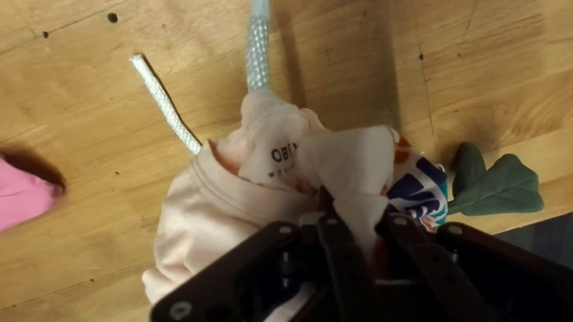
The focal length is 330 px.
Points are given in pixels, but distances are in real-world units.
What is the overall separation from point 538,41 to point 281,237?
406 millimetres

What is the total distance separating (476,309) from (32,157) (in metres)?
0.475

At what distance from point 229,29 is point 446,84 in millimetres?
252

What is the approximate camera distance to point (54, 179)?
411 mm

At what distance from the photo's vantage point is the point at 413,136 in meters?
0.411

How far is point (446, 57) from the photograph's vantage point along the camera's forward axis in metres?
0.366

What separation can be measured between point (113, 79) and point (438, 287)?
37.5 centimetres

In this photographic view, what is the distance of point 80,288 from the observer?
1.647ft

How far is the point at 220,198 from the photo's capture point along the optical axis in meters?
0.169

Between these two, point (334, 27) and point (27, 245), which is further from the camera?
point (27, 245)

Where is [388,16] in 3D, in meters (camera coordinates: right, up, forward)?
(0.105, 0.153, 0.341)

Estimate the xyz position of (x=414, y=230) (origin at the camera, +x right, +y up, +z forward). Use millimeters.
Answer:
(47, -25, 122)

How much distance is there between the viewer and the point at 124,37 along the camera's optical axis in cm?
33.5

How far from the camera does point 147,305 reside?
53.0 cm

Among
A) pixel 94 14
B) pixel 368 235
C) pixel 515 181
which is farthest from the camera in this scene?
pixel 515 181

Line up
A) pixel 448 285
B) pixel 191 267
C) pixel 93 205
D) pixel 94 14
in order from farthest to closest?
pixel 93 205, pixel 94 14, pixel 191 267, pixel 448 285

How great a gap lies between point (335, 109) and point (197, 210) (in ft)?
0.845

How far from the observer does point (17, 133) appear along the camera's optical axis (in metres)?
0.379

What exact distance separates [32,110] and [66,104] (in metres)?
0.040

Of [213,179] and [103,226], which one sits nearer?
[213,179]

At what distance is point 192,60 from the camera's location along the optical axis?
0.350 m

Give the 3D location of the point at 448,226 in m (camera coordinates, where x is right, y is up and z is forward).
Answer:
(0.061, -0.024, 0.124)

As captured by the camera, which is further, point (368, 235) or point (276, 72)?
point (276, 72)
